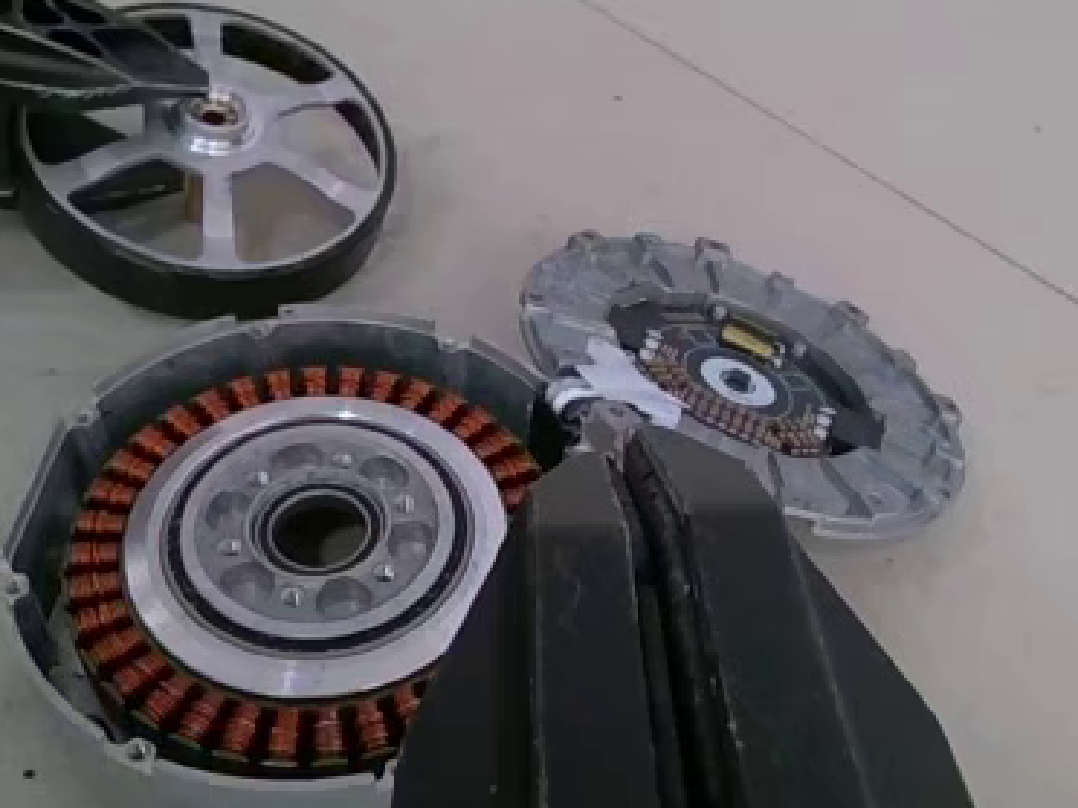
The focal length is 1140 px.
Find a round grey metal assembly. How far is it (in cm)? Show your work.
Pixel: (702, 343)
Edges: (529, 281), (963, 475)
Span in pixels = √((963 - 529)² + (475 - 281)²) = 475 px
True span ≈ 8.8 cm
Distance = focal length × true span / span in pixels = 1140 × 8.8 / 475 = 21.1 cm
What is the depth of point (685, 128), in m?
0.31
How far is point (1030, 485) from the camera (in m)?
0.23
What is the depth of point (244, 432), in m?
0.19
